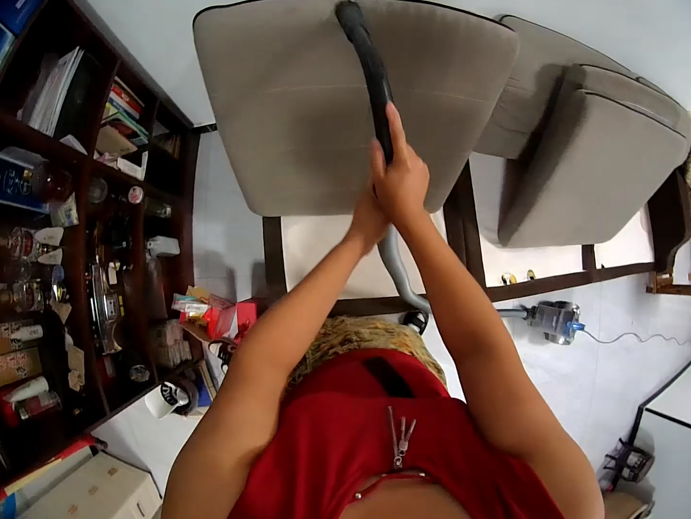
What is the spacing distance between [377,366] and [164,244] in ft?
3.402

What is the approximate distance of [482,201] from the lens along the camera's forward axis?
1.181 m

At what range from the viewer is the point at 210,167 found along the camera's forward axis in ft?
4.491

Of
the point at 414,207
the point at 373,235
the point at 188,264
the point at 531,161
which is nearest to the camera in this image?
the point at 414,207

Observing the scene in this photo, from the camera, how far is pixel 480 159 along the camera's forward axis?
46.52 inches

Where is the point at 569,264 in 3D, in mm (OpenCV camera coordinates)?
(1113, 37, 1165)

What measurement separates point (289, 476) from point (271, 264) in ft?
3.234

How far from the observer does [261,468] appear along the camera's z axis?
0.199 meters

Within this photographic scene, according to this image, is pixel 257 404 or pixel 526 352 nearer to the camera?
pixel 257 404

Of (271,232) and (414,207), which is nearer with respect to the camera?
(414,207)

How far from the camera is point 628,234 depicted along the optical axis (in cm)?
114.0

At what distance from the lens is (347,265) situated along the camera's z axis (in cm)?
44.6

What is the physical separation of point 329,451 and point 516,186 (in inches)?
46.08

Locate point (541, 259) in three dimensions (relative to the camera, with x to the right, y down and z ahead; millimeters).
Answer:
(909, 8, 1158)

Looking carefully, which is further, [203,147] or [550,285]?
[203,147]

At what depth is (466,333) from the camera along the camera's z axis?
1.100ft

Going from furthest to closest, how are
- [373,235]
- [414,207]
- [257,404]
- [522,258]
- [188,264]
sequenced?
[188,264] > [522,258] > [373,235] > [414,207] > [257,404]

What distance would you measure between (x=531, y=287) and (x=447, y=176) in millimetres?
749

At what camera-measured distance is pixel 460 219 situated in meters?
1.153

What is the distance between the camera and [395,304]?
1.496 meters

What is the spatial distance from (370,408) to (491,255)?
3.441 ft

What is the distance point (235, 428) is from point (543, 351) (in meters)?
1.793

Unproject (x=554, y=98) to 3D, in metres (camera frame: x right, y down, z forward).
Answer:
(0.691, -0.536, 0.693)
